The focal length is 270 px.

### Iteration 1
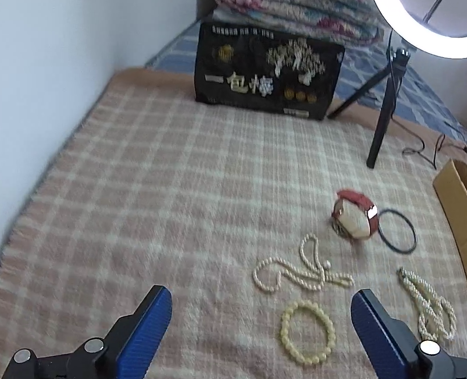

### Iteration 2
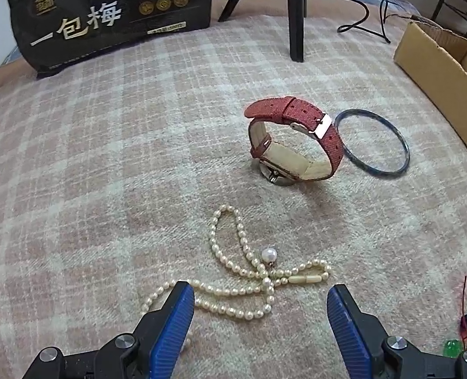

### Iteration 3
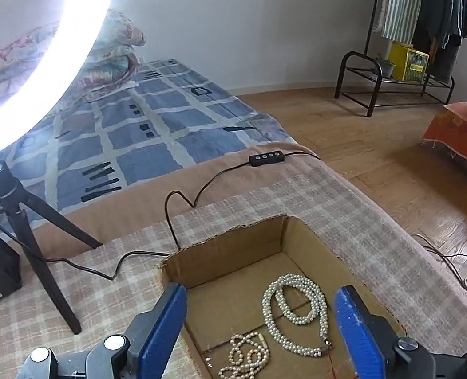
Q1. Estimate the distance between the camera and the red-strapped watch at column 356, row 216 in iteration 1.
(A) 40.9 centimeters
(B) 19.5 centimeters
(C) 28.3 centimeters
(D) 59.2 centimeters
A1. (C)

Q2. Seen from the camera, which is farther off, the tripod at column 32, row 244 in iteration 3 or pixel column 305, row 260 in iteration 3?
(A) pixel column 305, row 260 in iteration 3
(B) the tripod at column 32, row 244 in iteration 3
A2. (A)

